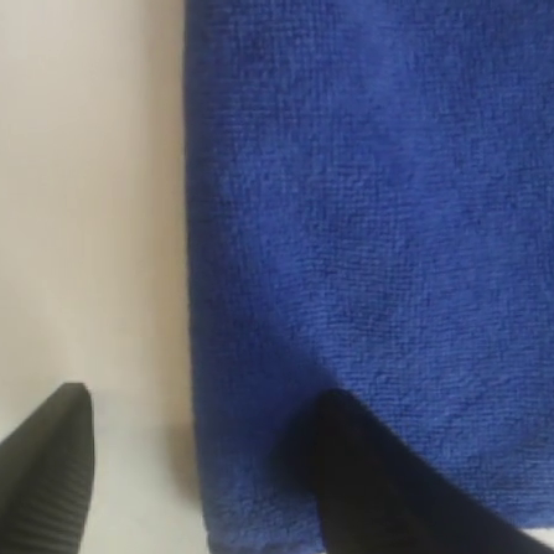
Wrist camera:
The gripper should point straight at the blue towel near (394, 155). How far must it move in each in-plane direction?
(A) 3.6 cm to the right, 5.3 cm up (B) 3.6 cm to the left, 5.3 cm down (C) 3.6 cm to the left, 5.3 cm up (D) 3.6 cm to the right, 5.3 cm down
A
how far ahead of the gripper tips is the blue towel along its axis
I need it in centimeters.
1.1 cm
